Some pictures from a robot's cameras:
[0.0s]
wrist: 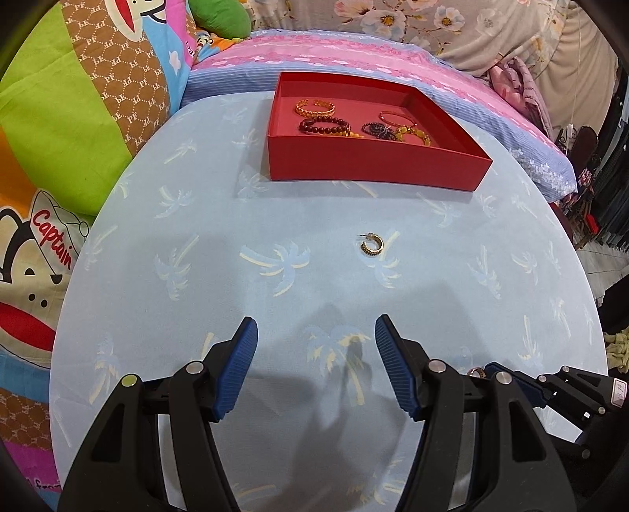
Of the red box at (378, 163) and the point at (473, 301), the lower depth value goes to the point at (473, 301).
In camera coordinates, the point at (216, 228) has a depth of 18.4 cm.
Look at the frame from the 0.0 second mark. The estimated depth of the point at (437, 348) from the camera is 14.4 cm.
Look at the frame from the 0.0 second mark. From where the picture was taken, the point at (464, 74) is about 77.6 cm away.
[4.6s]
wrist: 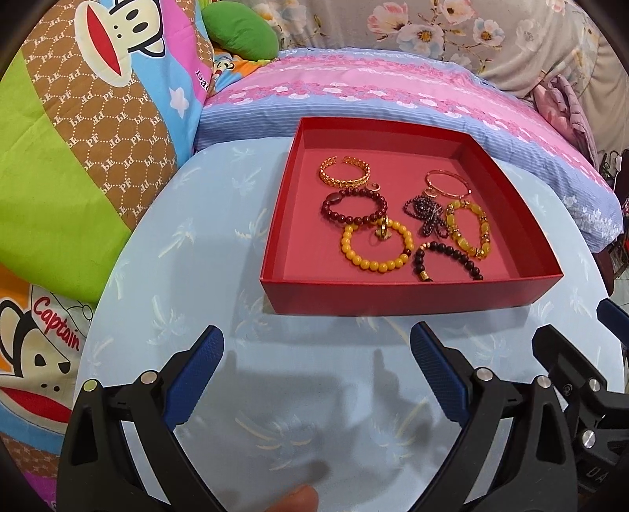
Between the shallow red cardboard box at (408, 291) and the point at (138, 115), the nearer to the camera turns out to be the shallow red cardboard box at (408, 291).
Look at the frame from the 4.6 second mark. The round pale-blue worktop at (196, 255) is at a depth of 20.8 cm.
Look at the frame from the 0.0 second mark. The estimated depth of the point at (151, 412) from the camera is 5.8 cm.
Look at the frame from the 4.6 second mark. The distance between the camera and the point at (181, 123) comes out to 30.3 cm.
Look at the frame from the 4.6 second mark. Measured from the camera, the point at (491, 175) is 22.0 cm away.
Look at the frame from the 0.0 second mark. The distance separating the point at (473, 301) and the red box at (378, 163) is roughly 14.8 cm.
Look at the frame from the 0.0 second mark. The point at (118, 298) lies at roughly 14.1 cm from the camera.
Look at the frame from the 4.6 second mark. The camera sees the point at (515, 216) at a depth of 18.5 cm.
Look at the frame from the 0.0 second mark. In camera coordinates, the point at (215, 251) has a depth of 17.2 cm.
